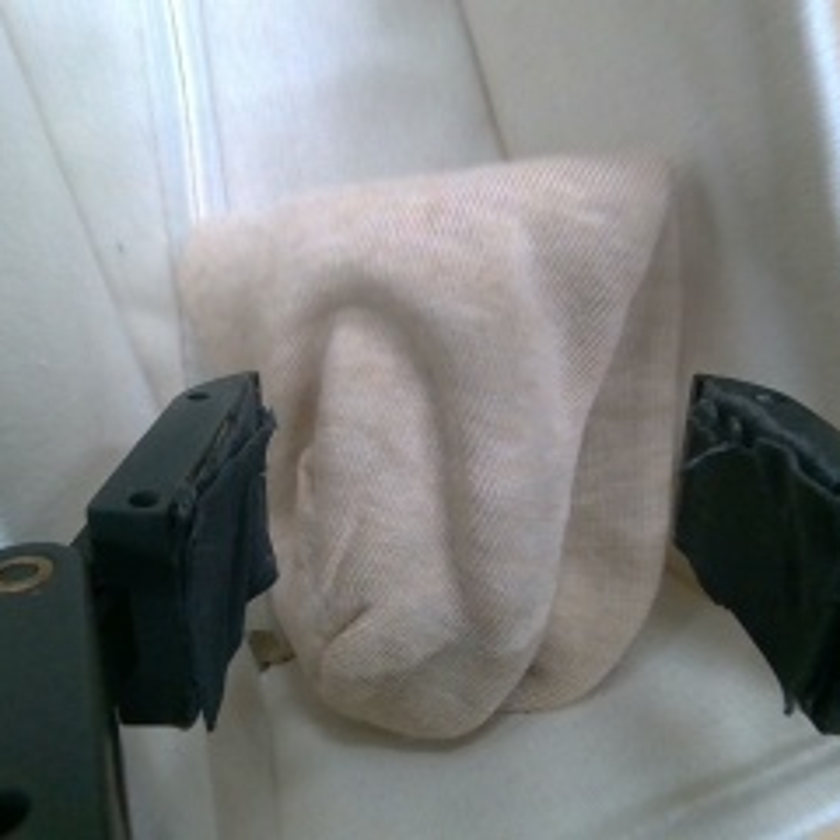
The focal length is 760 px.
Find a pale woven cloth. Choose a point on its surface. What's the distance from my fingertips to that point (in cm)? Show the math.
Where the fingertips would meet: at (467, 433), depth ≈ 11.2 cm
Pale woven cloth: at (442, 306), depth ≈ 11.9 cm
Ahead = object depth − fingertip depth = 11.9 − 11.2 = 0.7 cm
Right of the fingertips ≈ -0.3 cm
Down from the fingertips ≈ -2.0 cm
Distance = √(ahead² + right² + down²) = √(0.7² + (-0.3)² + (-2.0)²) = 2.1 cm
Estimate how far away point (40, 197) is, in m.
0.14
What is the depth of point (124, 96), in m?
0.15
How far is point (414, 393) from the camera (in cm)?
12.5
